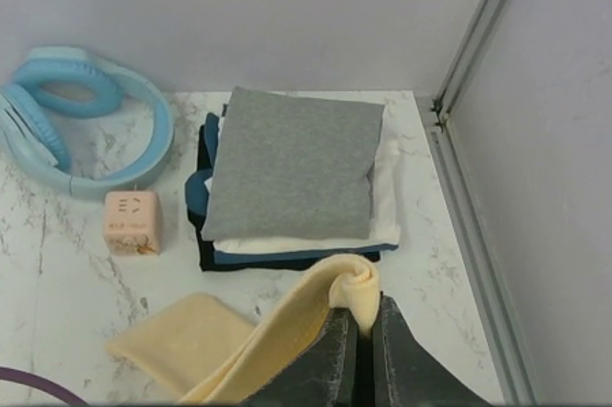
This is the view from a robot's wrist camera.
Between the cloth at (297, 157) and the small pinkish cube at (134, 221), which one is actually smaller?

small pinkish cube

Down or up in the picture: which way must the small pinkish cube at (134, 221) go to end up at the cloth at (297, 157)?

up

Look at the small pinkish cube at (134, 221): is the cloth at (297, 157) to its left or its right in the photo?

right

